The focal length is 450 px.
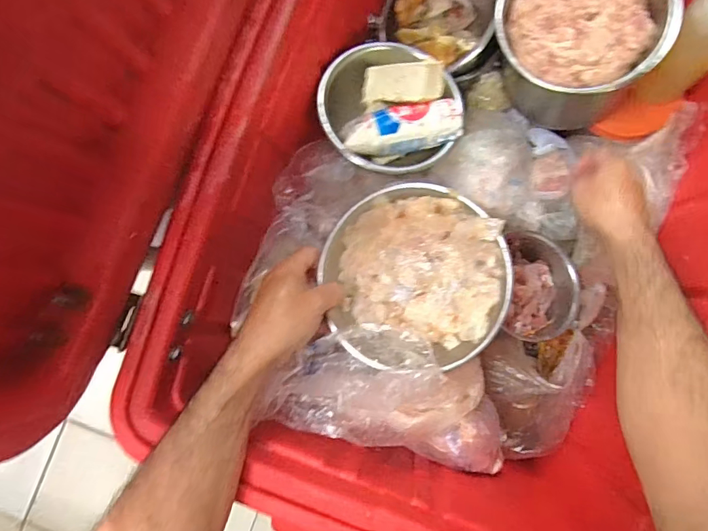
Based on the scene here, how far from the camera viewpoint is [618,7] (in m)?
0.435

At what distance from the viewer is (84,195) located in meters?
0.328

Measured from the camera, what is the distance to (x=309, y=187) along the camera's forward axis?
0.472m

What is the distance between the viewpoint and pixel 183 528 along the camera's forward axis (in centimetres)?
31.1

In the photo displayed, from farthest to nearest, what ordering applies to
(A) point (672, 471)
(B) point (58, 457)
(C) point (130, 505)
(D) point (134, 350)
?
(B) point (58, 457) > (D) point (134, 350) > (C) point (130, 505) > (A) point (672, 471)

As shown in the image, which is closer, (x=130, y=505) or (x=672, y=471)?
(x=672, y=471)

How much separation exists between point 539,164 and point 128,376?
0.484 meters

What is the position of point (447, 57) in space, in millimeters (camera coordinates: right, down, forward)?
(111, -247, 528)

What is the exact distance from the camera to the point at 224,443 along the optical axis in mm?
337

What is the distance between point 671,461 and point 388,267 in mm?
275

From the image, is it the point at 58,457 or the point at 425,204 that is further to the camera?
the point at 58,457

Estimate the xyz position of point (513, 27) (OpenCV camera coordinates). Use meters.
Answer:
(0.173, -0.257, 0.476)

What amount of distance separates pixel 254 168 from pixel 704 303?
0.437 meters

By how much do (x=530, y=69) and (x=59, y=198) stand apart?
443 millimetres

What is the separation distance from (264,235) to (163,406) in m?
0.183

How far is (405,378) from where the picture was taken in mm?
366

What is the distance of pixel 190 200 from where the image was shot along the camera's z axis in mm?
392

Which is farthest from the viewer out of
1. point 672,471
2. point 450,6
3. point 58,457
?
point 58,457

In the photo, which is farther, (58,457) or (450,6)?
(58,457)

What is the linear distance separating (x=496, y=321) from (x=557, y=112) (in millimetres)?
301

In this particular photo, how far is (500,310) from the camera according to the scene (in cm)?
39.6

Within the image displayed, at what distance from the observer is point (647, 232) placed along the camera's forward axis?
348mm

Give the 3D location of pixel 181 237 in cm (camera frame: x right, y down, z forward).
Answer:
(-14.4, -2.4, 39.2)
